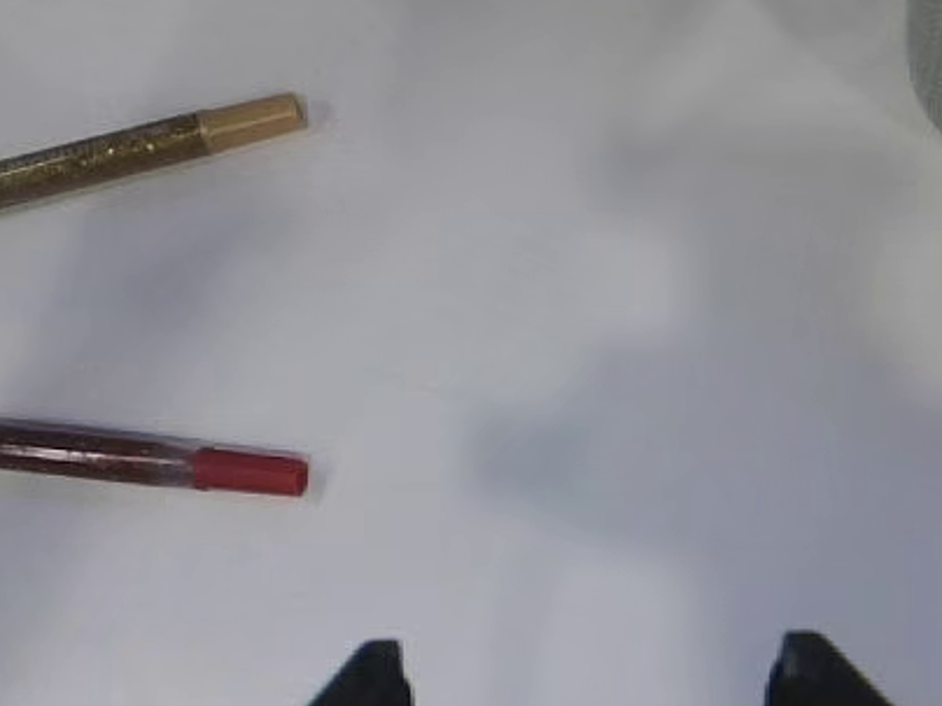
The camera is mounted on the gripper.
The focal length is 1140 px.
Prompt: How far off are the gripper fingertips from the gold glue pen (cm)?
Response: approx. 32.1 centimeters

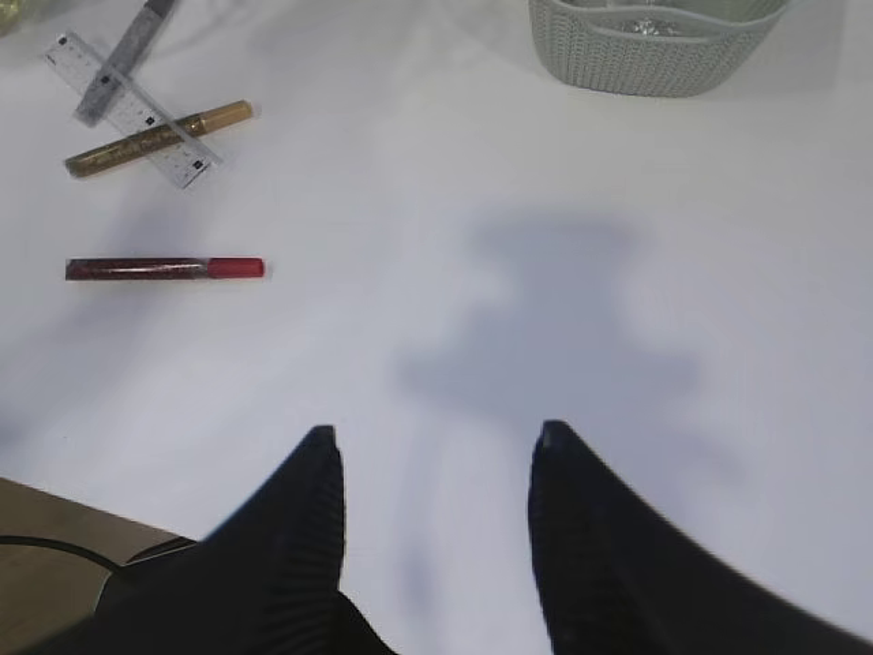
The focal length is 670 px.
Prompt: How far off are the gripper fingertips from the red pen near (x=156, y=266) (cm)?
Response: approx. 36.7 centimeters

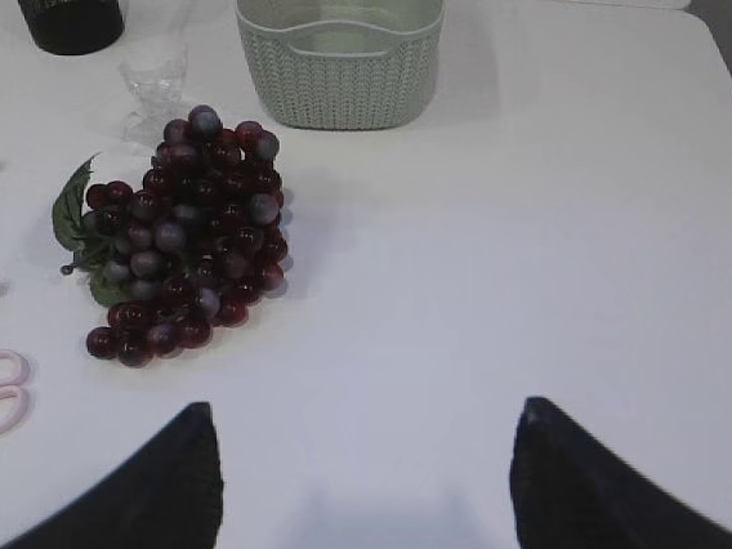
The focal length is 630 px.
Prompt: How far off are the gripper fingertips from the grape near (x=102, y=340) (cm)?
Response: approx. 29.1 centimeters

